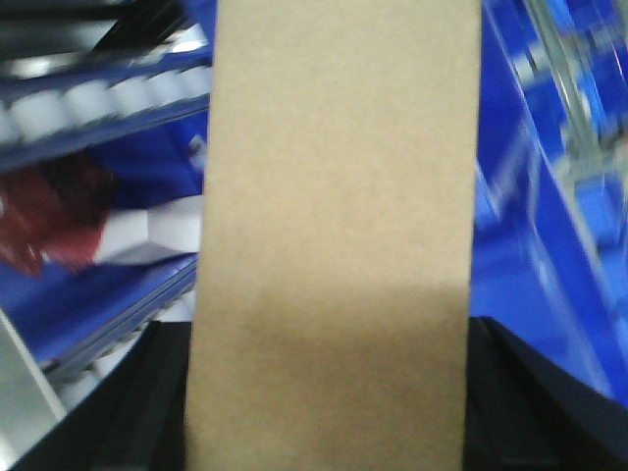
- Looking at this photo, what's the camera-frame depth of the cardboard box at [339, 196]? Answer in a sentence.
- In camera coordinates, the cardboard box at [339, 196] has a depth of 9.3 centimetres.
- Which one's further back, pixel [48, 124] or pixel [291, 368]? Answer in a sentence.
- Comparing pixel [291, 368] and pixel [48, 124], the more distant object is pixel [48, 124].
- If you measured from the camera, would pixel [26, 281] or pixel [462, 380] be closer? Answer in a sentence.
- Between pixel [26, 281] and pixel [462, 380], the one that comes first in depth is pixel [462, 380].
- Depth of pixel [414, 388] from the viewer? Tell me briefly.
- The depth at pixel [414, 388] is 8.7 centimetres.
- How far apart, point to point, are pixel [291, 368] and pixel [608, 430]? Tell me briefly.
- The distance of pixel [291, 368] from pixel [608, 430] is about 5.0 centimetres.
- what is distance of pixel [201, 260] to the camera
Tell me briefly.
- The depth of pixel [201, 260] is 9.4 centimetres.
